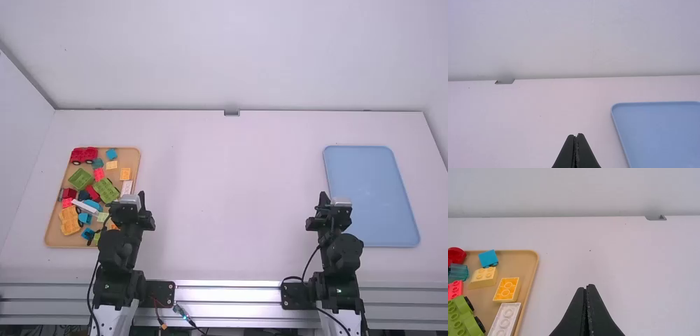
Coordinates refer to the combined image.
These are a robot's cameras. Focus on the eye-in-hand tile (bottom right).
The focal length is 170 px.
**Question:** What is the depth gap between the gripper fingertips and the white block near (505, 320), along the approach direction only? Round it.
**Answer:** In the gripper's forward direction, the gap from the tips to the white block near (505, 320) measures 10 cm.

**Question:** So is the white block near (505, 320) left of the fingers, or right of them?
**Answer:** Compared with the jaws, the white block near (505, 320) is off to the left.

